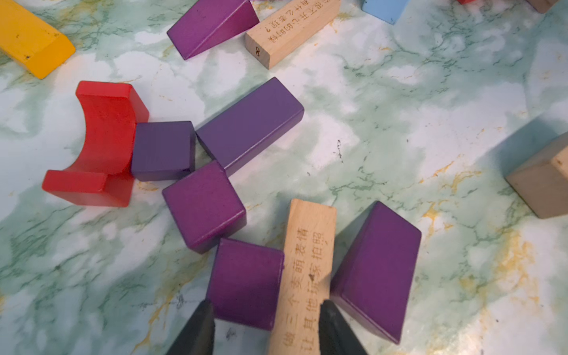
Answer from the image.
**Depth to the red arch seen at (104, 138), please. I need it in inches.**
~5in.

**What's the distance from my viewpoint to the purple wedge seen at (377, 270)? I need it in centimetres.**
~13cm.

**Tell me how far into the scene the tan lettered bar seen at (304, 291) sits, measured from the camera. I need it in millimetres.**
~129mm.

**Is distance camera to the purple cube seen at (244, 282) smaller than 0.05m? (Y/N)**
N.

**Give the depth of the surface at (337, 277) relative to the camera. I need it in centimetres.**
~14cm.

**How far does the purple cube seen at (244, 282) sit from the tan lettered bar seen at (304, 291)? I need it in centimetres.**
~3cm.

